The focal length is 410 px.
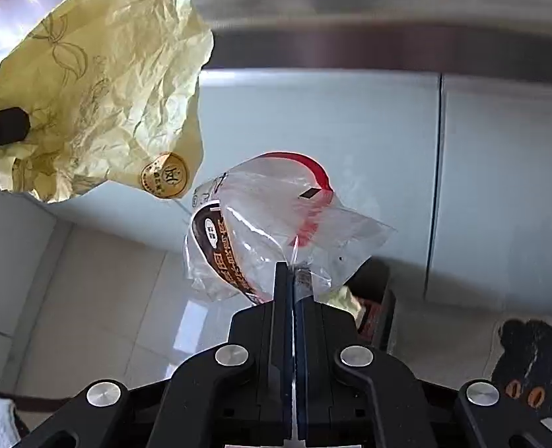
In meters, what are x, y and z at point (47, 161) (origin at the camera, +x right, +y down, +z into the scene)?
(-0.113, -0.028, 0.177)

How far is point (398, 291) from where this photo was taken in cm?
77.4

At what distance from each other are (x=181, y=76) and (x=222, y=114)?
191mm

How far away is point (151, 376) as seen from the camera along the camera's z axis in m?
0.991

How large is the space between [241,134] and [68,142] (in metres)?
0.206

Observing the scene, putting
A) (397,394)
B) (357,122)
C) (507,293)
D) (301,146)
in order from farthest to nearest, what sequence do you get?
(507,293) > (301,146) > (357,122) > (397,394)

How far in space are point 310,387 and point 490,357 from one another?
0.864 metres

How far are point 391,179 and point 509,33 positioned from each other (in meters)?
0.218

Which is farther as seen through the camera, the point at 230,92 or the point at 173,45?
the point at 230,92

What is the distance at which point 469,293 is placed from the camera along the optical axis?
26.72 inches

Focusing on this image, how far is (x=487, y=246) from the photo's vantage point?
0.455 meters

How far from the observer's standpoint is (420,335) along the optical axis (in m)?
0.835

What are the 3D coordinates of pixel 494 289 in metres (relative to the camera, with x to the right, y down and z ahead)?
(0.371, 0.121, 0.620)

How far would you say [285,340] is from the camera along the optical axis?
90 mm

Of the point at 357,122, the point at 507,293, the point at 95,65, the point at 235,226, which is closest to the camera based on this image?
the point at 235,226

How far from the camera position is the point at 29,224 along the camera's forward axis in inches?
43.87

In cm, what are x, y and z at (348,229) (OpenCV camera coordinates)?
(2.4, 0.2, 13.3)

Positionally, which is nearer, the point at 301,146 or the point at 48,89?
the point at 48,89

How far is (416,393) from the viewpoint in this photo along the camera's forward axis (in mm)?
67

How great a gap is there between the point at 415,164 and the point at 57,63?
0.278 metres

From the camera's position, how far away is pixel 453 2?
0.163m

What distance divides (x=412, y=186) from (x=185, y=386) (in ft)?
1.095

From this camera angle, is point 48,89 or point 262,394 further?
point 48,89
